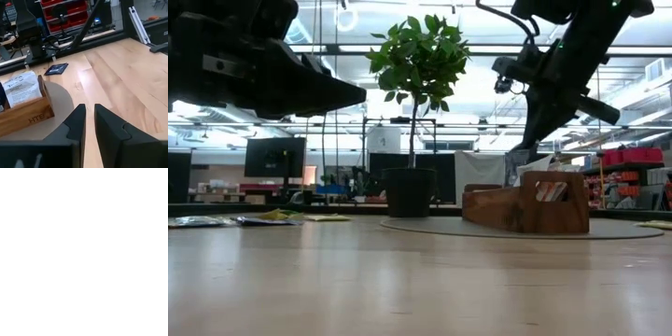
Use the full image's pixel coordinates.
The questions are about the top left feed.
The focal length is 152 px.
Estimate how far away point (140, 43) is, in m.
0.515
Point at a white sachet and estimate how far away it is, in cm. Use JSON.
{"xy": [21, 86], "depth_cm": 29.1}
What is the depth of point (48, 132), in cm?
26.9
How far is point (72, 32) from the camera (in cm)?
369.9
